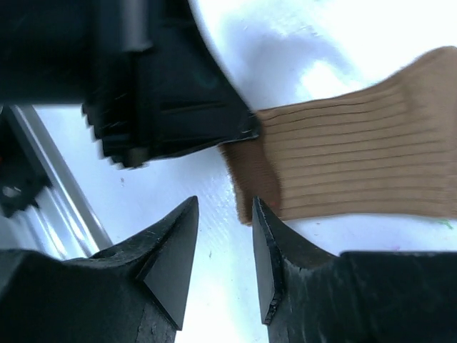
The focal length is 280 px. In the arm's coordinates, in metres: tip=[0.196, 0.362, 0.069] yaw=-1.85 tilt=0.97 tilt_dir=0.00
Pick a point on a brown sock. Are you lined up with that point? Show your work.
Brown sock: at (370, 150)
Spot straight below the gripper: (251, 200)
Offset right in the image ≈ 0.074 m
Offset up in the image ≈ 0.033 m
Image right, in the arm's axes = (cos(yaw), sin(yaw)) = (cos(-1.85), sin(-1.85)) = (-0.276, -0.961)
Image up, in the arm's axes = (-sin(yaw), cos(yaw)) = (0.961, -0.276)
Move = offset right × image right + offset up × image up = 0.074 × (-0.276, -0.961) + 0.033 × (0.961, -0.276) = (0.011, -0.080) m
New position = tip + move = (0.196, 0.362) + (0.011, -0.080) = (0.207, 0.282) m
Length of the move = √(0.011² + (-0.080)²) = 0.081 m
Lined up (within 0.02 m)? 0.081 ≥ 0.02, so no
